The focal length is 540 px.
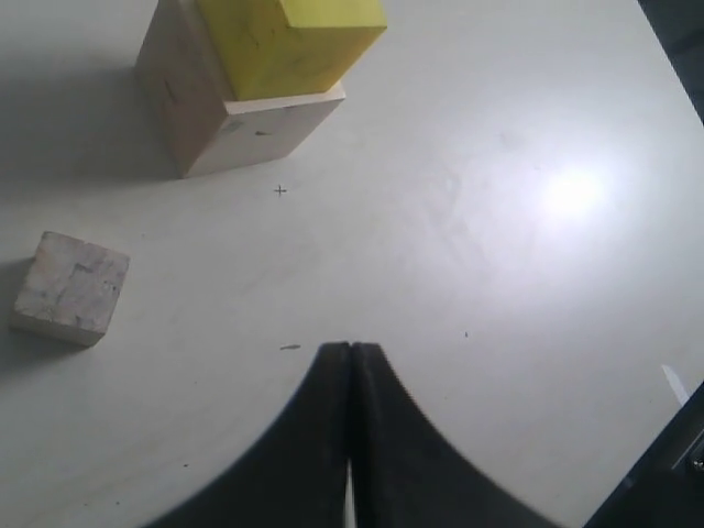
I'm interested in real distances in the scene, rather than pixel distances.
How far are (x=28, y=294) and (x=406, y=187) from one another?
0.277 m

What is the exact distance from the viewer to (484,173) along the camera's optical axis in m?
0.489

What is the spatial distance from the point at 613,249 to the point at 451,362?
0.870ft

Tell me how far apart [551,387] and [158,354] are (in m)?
0.314

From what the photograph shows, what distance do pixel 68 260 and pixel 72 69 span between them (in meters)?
0.134

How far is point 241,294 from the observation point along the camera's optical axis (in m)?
0.328

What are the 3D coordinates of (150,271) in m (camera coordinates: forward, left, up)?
(0.303, 0.111, -0.018)

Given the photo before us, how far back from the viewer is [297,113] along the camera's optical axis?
0.310 metres

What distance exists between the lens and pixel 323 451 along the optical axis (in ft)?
0.246

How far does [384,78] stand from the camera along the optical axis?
459 mm

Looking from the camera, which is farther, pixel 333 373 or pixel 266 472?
pixel 333 373

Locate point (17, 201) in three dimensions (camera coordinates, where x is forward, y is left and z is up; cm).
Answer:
(27.9, 17.0, 1.9)

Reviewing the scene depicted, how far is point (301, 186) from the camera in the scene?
378 millimetres

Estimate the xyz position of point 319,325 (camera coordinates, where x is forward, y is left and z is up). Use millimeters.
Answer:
(349, 20, -55)

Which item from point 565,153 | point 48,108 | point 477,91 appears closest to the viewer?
point 48,108

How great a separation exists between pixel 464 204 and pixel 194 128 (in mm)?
246

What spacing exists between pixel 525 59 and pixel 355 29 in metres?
0.394

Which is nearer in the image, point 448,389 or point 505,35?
point 448,389

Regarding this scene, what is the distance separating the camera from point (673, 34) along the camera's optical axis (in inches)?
70.05

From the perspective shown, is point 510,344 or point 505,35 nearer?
point 510,344

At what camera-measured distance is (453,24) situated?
0.538 meters

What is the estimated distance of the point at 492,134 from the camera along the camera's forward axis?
0.514 m

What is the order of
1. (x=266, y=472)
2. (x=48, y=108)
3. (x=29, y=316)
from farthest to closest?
(x=48, y=108) → (x=29, y=316) → (x=266, y=472)
